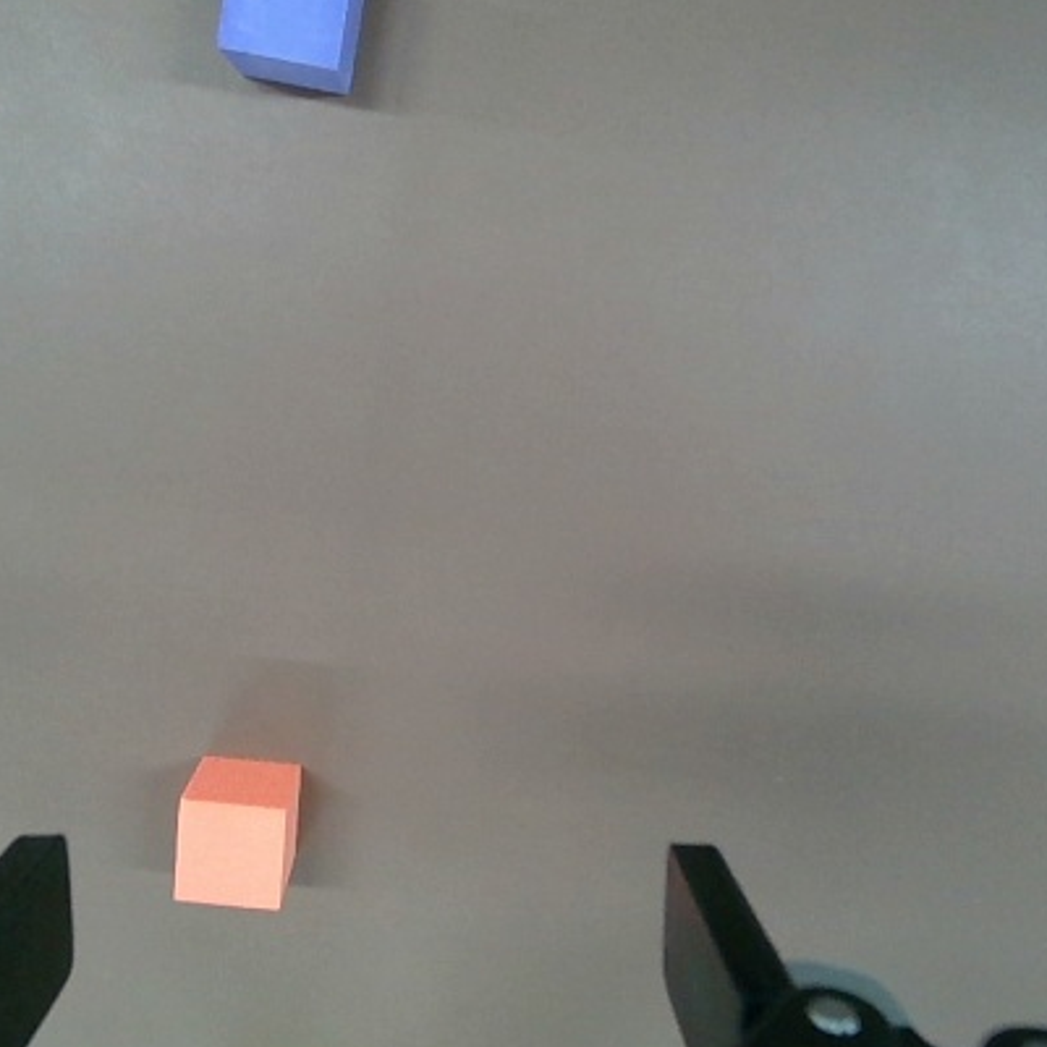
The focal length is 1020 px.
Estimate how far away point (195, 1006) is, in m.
0.650
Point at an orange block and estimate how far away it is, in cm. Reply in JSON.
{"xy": [236, 823], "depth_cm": 56.9}
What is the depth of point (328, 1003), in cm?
65.0
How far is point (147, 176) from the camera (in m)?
0.556
